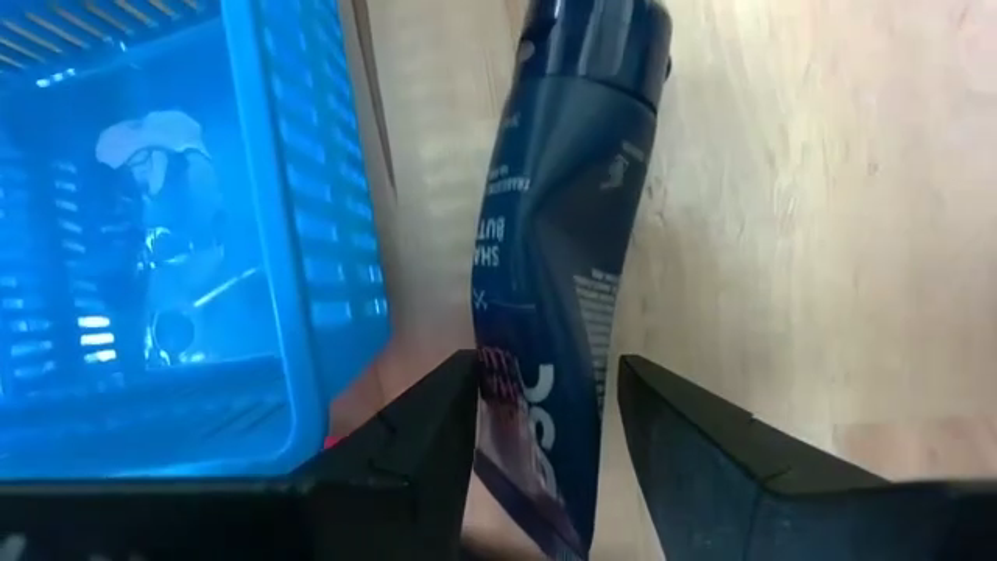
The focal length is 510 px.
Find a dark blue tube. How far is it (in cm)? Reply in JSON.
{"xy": [580, 117], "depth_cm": 8.4}
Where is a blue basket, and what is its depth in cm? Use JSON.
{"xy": [195, 298], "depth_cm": 13.2}
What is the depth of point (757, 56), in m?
0.105
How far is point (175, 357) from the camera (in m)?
0.134
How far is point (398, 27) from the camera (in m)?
0.121
